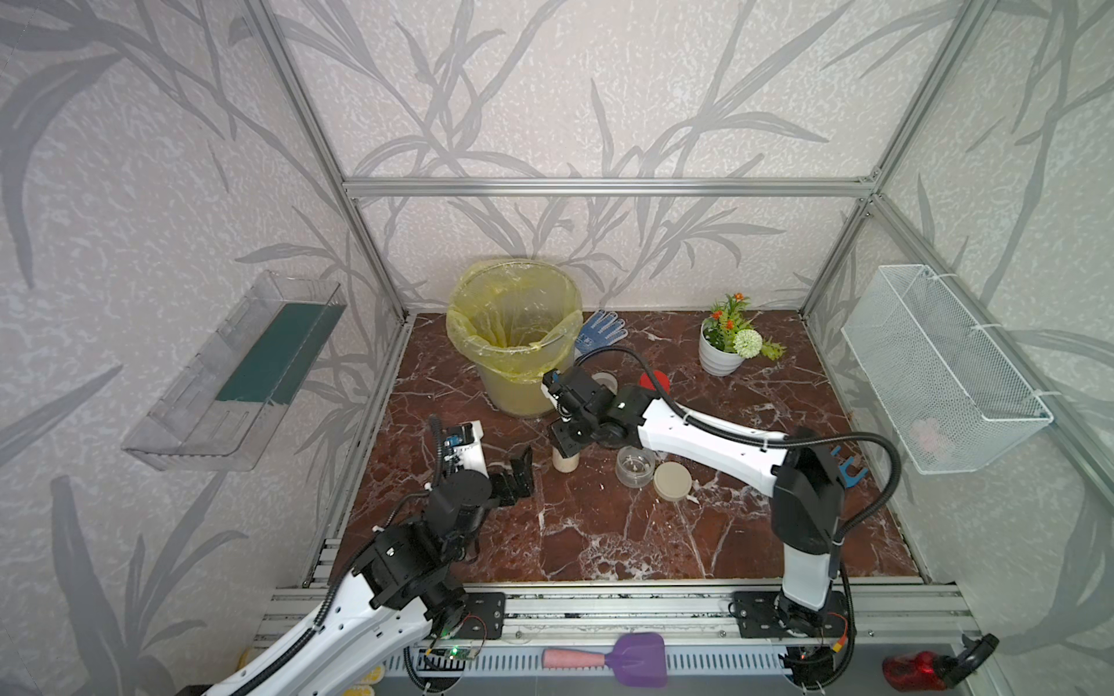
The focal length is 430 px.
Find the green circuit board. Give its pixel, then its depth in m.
(457, 652), 0.719 m
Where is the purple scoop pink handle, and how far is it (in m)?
(633, 656), 0.705 m
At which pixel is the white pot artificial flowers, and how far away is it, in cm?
(725, 336), 98.6 cm
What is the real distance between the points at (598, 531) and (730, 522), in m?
0.27
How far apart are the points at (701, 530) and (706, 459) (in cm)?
39.7
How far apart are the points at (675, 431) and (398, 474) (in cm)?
66.7
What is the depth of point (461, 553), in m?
0.57
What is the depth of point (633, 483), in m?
0.91
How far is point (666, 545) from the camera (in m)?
0.83
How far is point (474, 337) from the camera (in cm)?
79.9
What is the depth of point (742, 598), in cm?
76.8
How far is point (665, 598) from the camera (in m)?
0.78
